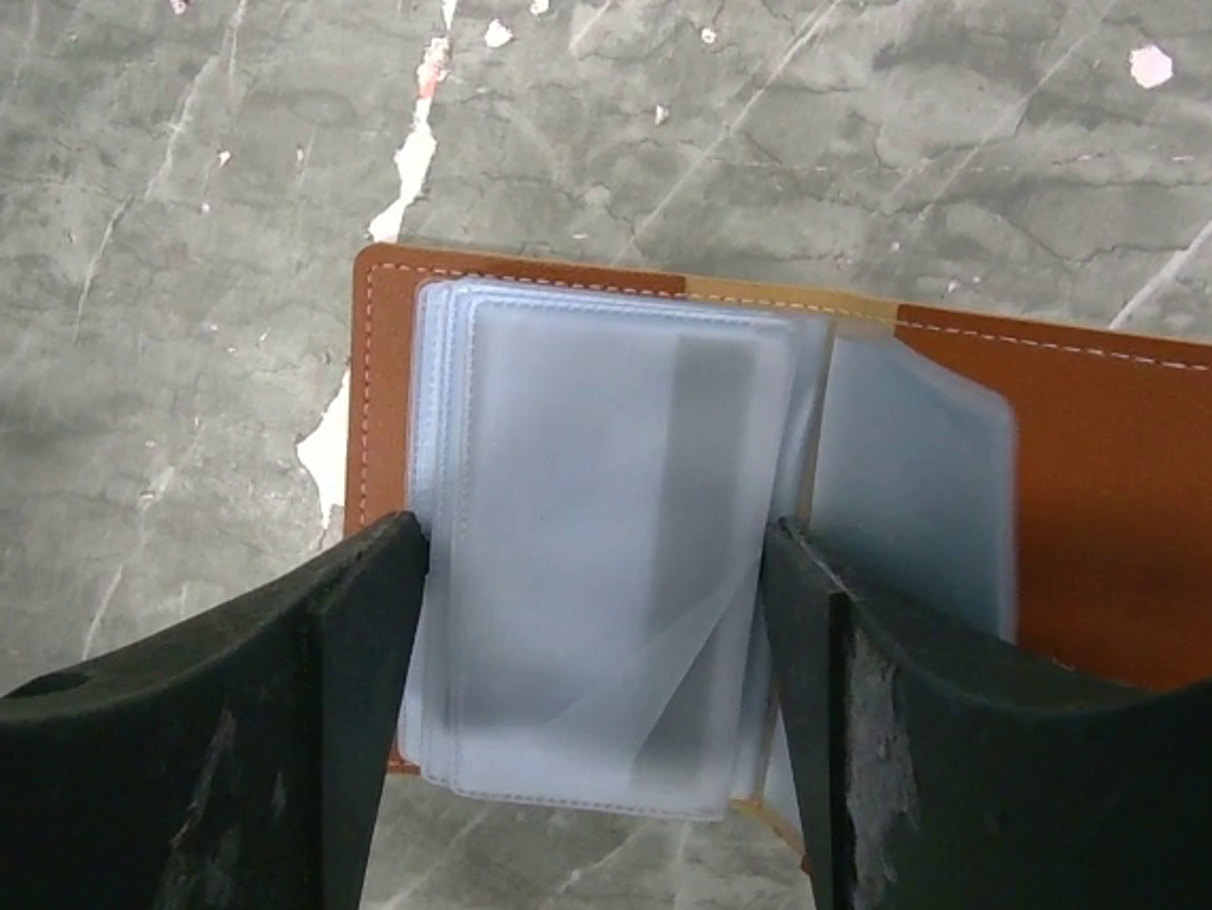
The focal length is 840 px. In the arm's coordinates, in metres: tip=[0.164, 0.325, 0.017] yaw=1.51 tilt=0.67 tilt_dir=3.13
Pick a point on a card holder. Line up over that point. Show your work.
Card holder: pixel (1119, 481)
Where the gripper would land: (606, 526)
Gap right in the image ≈ 0.094 m
Gap up in the image ≈ 0.008 m
Image right, in the arm's axes = (cos(yaw), sin(yaw)) = (cos(1.51), sin(1.51)) = (0.061, 0.998)
Image up, in the arm's axes = (-sin(yaw), cos(yaw)) = (-0.998, 0.061)
Move = gap right × image right + gap up × image up = 0.094 × (0.061, 0.998) + 0.008 × (-0.998, 0.061) = (-0.002, 0.094) m
Target = tip + move = (0.164, 0.325) + (-0.002, 0.094) = (0.162, 0.419) m
Distance to move = √((-0.002)² + 0.094²) = 0.094 m
Lined up already (within 0.02 m)? 0.094 ≥ 0.02, so no
